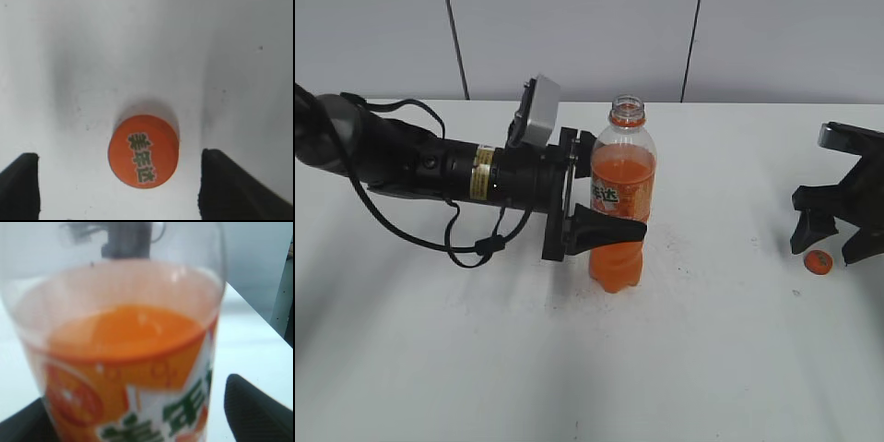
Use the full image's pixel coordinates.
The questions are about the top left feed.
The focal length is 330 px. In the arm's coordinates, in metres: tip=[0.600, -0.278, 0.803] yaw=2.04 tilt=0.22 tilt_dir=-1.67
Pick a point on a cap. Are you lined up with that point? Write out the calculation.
Cap: at (143, 151)
Going straight down, the gripper lands at: (124, 167)
Error right in the image ≈ 0.007 m
Error up in the image ≈ 0.008 m
Image right, in the arm's axes = (cos(yaw), sin(yaw)) = (cos(2.04), sin(2.04)) = (-0.452, 0.892)
Image up, in the arm's axes = (-sin(yaw), cos(yaw)) = (-0.892, -0.452)
Move = error right · image right + error up · image up = 0.007 · (-0.452, 0.892) + 0.008 · (-0.892, -0.452) = (-0.010, 0.003) m
Goal = tip + move = (0.600, -0.278) + (-0.010, 0.003) = (0.590, -0.275) m
Length of the move = √((-0.010)² + 0.003²) = 0.010 m
Lined up (within 0.02 m)? 0.010 < 0.02, so yes
